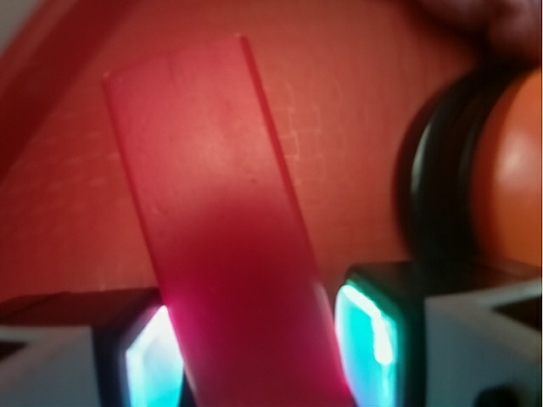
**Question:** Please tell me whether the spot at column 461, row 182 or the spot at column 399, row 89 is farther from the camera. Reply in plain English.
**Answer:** The more distant is the spot at column 399, row 89.

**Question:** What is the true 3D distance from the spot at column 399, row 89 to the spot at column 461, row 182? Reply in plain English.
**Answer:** ~44 mm

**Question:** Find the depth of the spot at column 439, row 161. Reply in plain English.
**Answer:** Around 83 mm.

